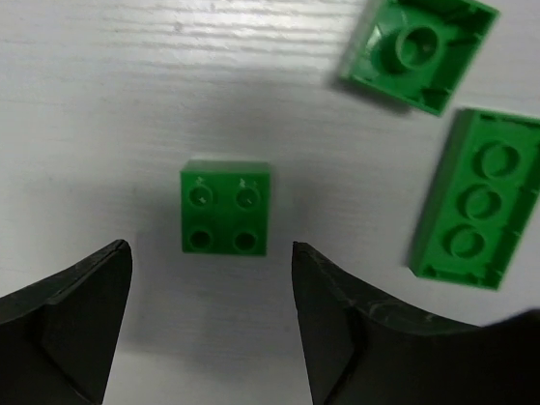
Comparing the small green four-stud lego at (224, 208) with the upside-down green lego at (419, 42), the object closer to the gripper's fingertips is the small green four-stud lego.
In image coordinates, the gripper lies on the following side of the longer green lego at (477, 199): left.
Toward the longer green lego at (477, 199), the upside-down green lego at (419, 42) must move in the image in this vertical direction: down.
